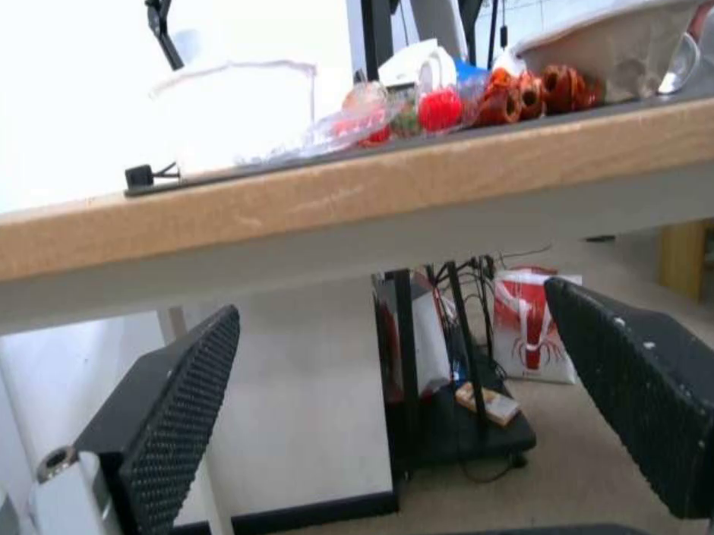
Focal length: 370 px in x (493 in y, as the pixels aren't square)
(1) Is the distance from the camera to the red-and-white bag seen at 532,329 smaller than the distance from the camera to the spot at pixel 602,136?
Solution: No
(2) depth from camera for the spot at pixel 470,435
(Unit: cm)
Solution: The depth is 107.1 cm.
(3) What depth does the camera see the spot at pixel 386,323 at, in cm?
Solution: The spot at pixel 386,323 sits about 120.2 cm away.
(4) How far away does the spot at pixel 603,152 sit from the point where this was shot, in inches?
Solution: That's 6.6 in.
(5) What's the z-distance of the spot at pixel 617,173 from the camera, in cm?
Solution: About 16.9 cm from the camera.
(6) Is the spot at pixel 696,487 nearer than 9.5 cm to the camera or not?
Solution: Yes
